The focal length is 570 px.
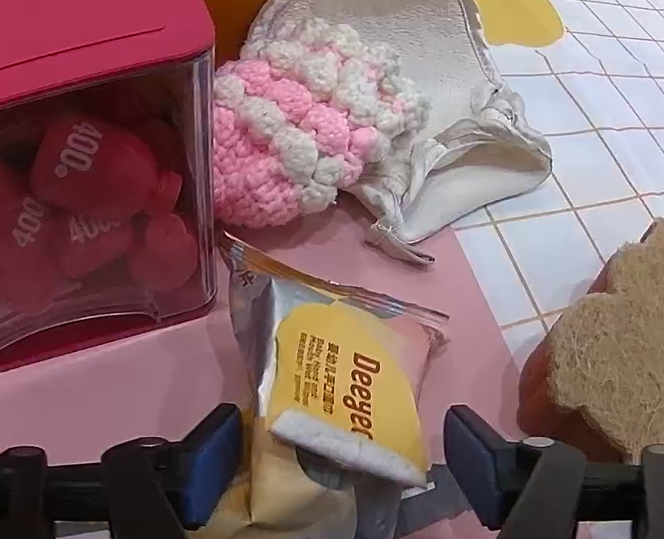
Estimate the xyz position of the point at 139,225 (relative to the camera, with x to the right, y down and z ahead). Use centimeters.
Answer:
(-5.6, -1.3, 15.9)

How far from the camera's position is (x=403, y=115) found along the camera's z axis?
0.700 ft

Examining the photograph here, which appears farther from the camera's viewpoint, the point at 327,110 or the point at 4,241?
the point at 327,110

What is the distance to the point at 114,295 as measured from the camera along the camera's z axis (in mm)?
179

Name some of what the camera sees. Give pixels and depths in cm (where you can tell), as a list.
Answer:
- cream cloth pouch [417, 77]
- pink mat [72, 423]: 17.6 cm

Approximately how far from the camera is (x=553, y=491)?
8.0 cm

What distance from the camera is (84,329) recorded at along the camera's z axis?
0.185m

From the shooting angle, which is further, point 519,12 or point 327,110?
point 519,12

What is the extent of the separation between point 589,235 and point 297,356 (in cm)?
18.6

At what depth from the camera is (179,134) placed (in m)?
0.136

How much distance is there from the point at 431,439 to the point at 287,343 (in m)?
0.090

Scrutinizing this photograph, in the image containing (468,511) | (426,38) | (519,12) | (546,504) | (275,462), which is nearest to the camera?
(546,504)

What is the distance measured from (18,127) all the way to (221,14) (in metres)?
0.152

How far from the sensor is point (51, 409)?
0.580 ft

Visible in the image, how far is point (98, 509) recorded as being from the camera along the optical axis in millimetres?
87

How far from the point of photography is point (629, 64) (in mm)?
345

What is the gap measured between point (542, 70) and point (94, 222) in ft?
0.912

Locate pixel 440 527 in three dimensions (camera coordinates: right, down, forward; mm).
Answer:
(36, 85, 174)
